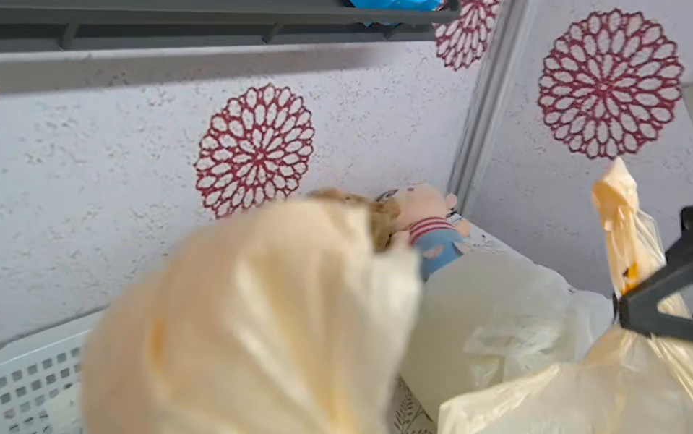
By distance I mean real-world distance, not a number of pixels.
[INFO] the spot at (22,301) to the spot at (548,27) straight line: 801 mm
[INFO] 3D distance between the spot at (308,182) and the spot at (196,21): 340 mm
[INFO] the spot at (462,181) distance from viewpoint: 926 mm
